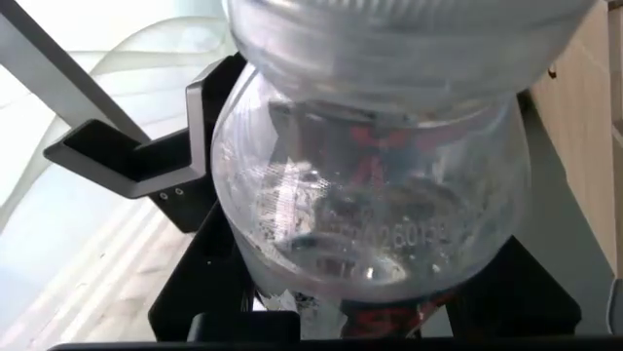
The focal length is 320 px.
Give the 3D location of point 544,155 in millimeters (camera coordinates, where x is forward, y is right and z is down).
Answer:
(1490, 1130, -77)

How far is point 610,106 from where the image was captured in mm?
647

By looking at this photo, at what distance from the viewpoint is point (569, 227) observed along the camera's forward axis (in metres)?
1.218

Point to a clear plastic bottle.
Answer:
[370, 185]

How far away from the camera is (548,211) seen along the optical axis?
1313 mm

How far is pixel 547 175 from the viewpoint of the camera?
143.0 centimetres

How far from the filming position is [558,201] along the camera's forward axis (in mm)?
1319

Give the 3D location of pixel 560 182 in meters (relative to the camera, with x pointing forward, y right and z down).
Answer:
(1.370, 1.110, 0.050)

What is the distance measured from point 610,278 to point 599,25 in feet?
2.975

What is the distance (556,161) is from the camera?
144.9cm

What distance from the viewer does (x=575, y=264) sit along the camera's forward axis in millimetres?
1116

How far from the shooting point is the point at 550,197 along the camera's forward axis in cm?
135.2
